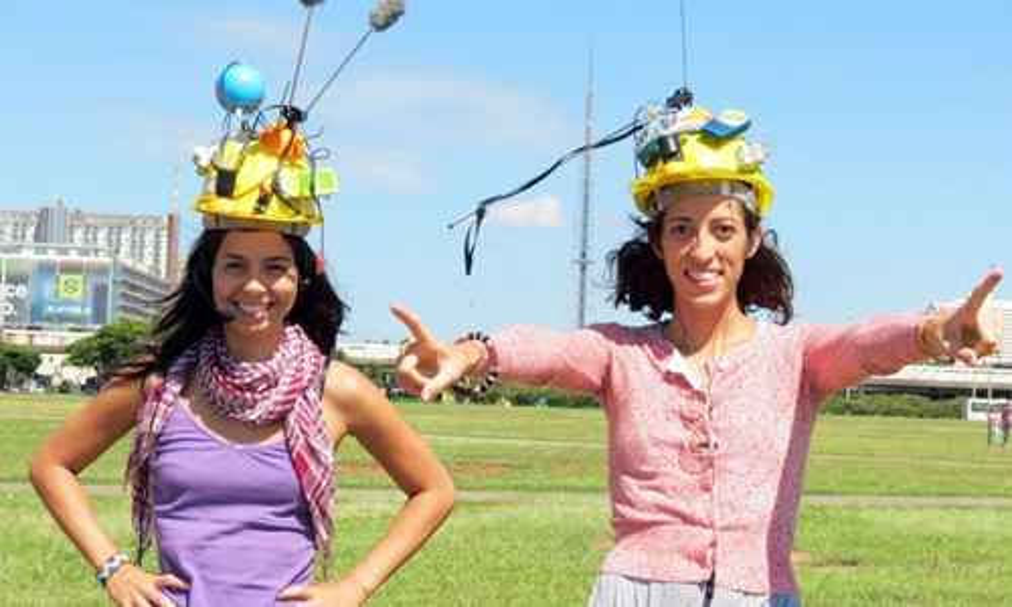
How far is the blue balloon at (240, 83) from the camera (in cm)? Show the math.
Opposite edges: (214, 88), (266, 88)
Physical size ≈ 12.0 cm
Apparent size = 266 − 214 = 52 px
Focal length ≈ 1820 px
Depth = focal length × physical size / apparent size = 1820 × 12.0 / 52 = 420.0 cm
